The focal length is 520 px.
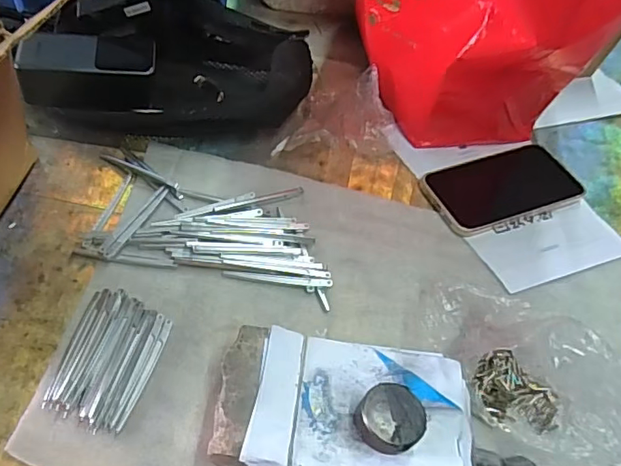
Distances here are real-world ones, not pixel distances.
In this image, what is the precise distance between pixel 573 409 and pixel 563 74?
0.999 feet

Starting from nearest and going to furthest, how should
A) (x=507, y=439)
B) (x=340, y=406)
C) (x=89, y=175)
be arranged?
(x=340, y=406)
(x=507, y=439)
(x=89, y=175)

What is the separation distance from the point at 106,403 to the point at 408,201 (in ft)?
1.04

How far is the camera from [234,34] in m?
0.52

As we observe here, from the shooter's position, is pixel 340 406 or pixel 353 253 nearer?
pixel 340 406

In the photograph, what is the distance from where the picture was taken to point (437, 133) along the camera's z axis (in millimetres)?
550

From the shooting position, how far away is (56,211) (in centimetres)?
42.8

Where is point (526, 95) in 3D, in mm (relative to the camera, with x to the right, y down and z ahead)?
(200, -131, 545)

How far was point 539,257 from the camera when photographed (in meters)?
0.50

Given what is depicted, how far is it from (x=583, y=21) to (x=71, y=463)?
49.4cm

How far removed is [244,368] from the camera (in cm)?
34.5

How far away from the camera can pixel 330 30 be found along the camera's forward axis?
62.5 cm

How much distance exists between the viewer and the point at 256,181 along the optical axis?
48.7 cm

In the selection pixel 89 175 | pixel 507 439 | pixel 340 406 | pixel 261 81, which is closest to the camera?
pixel 340 406

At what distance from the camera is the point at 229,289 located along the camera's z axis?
16.54 inches

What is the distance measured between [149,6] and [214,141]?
0.14 metres

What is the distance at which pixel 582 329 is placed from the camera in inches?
16.58

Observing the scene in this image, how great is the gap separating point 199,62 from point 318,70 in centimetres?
12.8

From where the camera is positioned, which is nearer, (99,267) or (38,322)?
(38,322)

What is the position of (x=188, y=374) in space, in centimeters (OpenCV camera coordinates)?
(-9.0, 10.4, 37.4)

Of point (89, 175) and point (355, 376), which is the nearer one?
point (355, 376)

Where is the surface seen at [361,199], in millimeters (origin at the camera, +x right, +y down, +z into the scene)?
(43, -31, 501)

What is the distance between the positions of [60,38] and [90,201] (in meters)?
0.16
